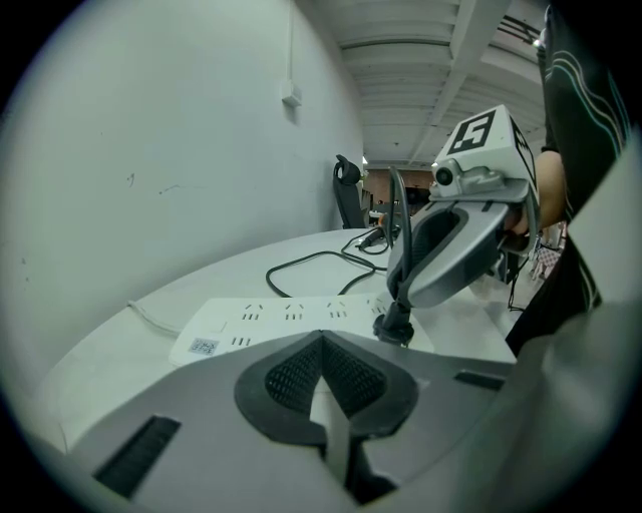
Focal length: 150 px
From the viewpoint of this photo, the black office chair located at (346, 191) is 876 mm away.
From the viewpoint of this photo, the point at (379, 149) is 3657 mm away.
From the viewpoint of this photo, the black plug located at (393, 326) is 102 mm away.
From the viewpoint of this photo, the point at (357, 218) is 976 mm away.
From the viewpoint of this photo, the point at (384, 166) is 3917 mm away.
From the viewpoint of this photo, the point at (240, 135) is 331 mm away.
